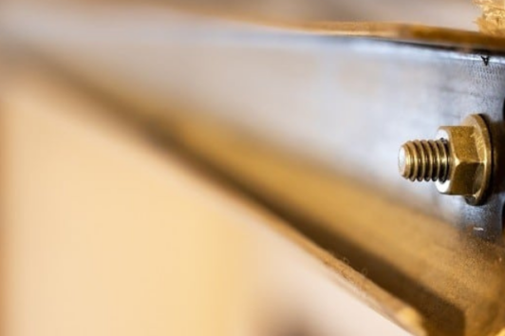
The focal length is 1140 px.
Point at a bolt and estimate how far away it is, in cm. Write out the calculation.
Pixel: (452, 159)
Edge pixels: (399, 163), (491, 158)
Span in pixels = sqrt((491 - 399)**2 + (163 - 158)**2) = 92 px
Physical span ~ 2.3 cm
Distance from the camera = focal length * physical span / span in pixels = 1140 * 2.3 / 92 = 28.5 cm
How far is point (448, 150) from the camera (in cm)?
28.2
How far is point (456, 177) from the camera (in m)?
0.281
